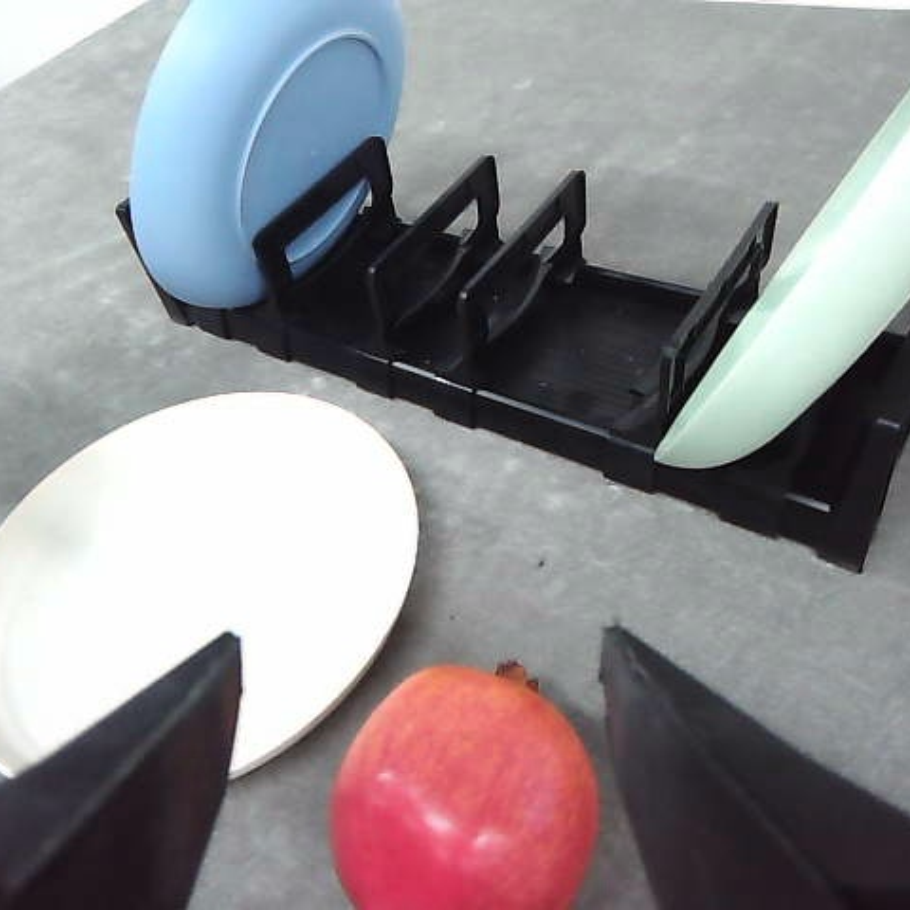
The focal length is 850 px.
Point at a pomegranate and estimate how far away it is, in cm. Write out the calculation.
Location: (463, 804)
Endpoints: (334, 786), (596, 786)
Size in the image = 596 − 334 = 262 px
True size ≈ 7.5 cm
Distance from the camera = focal length × true size / size in the image = 850 × 7.5 / 262 = 24.3 cm
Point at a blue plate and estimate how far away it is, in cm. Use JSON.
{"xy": [270, 90], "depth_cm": 37.2}
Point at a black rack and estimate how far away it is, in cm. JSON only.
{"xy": [526, 342], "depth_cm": 43.7}
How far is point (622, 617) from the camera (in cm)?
33.0
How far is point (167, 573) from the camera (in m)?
0.393
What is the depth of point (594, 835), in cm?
24.5
